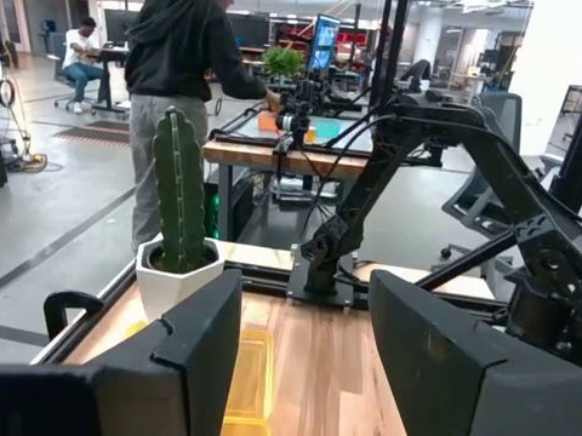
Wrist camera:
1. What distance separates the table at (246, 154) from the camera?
1.727 meters.
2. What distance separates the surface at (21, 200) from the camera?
3.021 meters.
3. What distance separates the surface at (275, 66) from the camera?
2.353 meters.
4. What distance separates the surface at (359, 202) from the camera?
0.655 meters.
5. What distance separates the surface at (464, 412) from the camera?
0.063 meters.
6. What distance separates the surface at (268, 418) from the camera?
0.511 meters.
